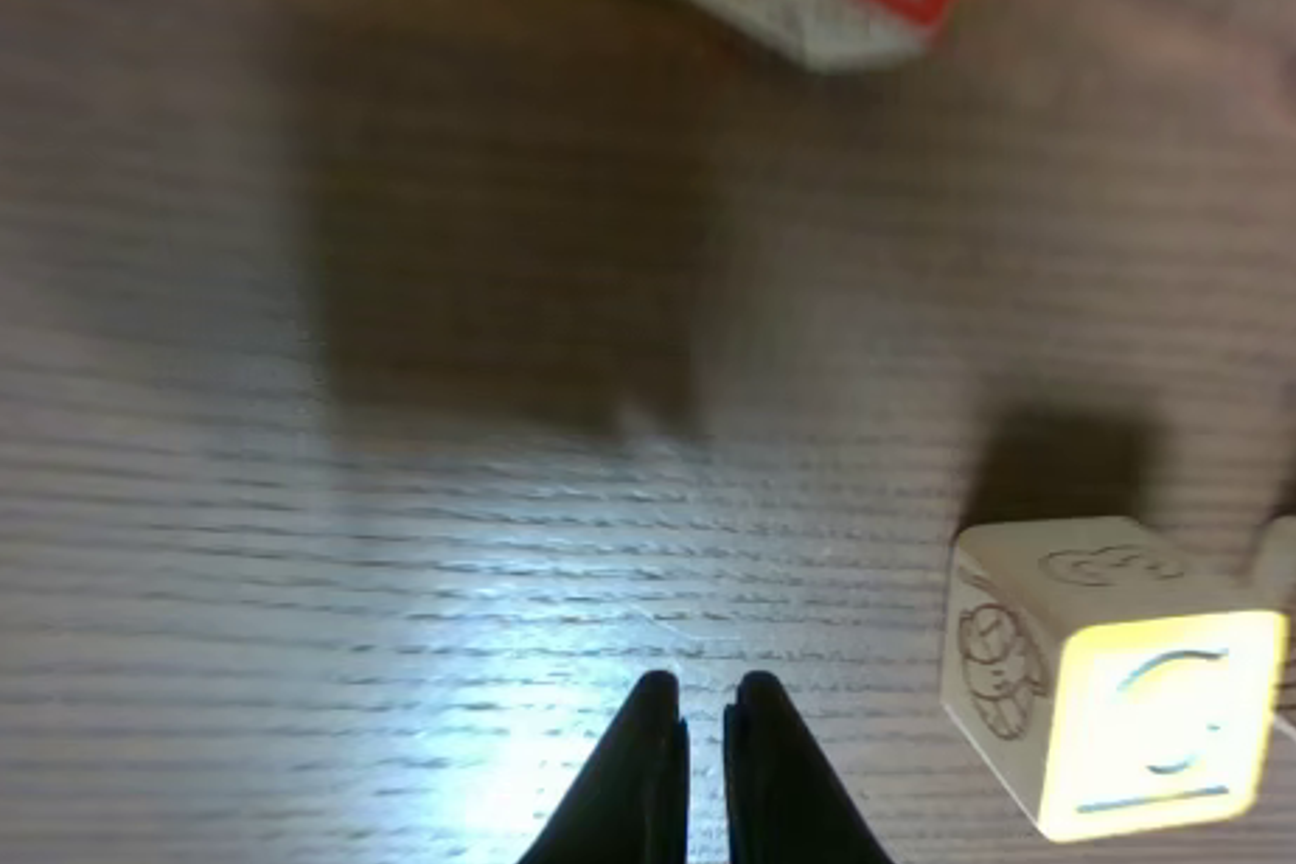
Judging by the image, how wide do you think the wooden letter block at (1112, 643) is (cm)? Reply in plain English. The wooden letter block at (1112, 643) is roughly 4.2 cm across.
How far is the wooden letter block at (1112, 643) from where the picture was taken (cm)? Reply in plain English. Relative to the camera, the wooden letter block at (1112, 643) sits at a depth of 10.7 cm.
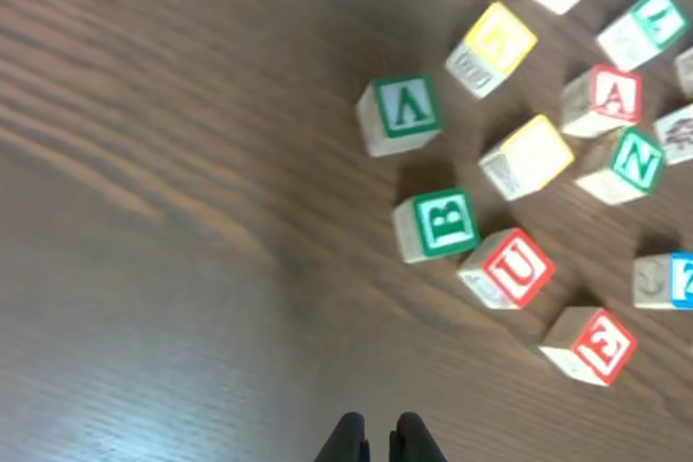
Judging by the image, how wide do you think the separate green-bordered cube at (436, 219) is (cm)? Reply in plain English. The separate green-bordered cube at (436, 219) is roughly 3.8 cm across.
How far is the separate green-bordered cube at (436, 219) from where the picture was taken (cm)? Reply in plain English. Relative to the camera, the separate green-bordered cube at (436, 219) sits at a depth of 24.6 cm.
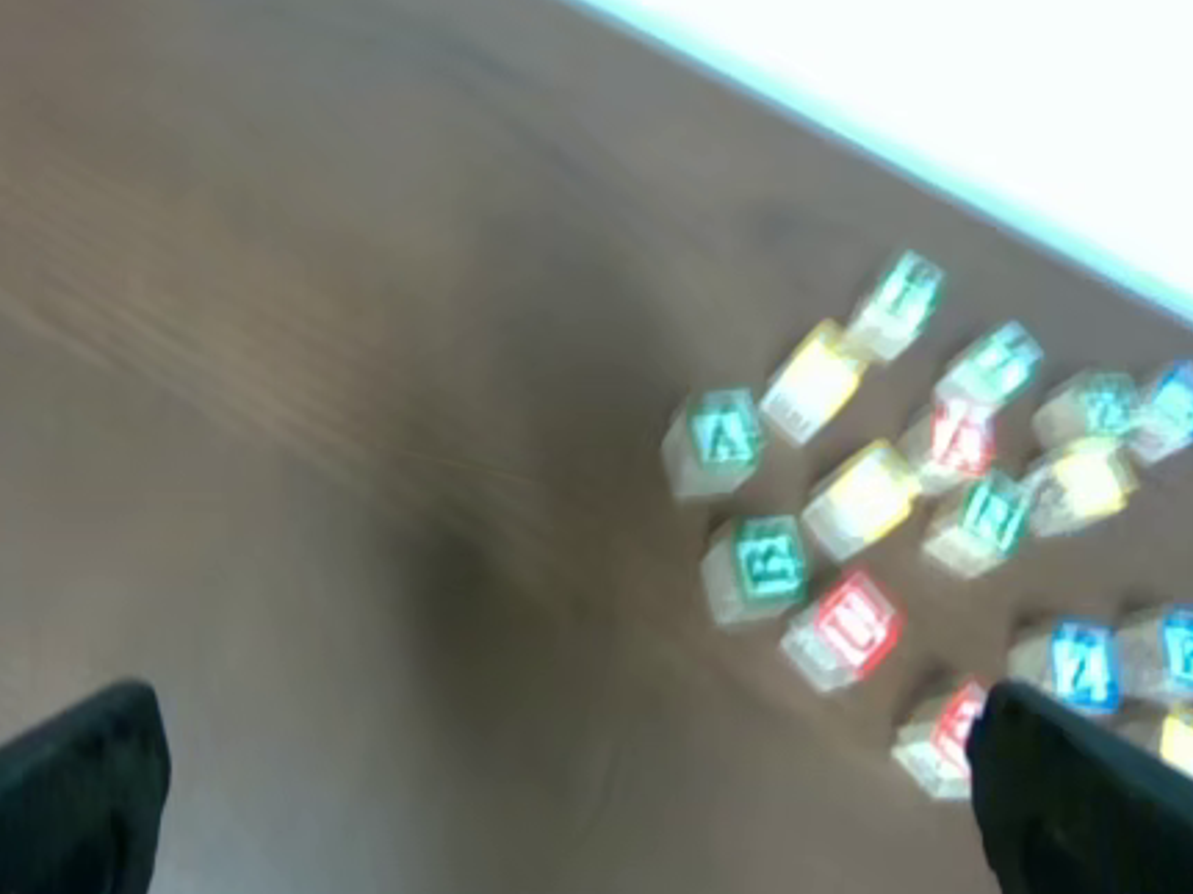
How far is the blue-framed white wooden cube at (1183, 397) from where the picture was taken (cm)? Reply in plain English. Relative to the camera, the blue-framed white wooden cube at (1183, 397) sits at a depth of 47.9 cm.
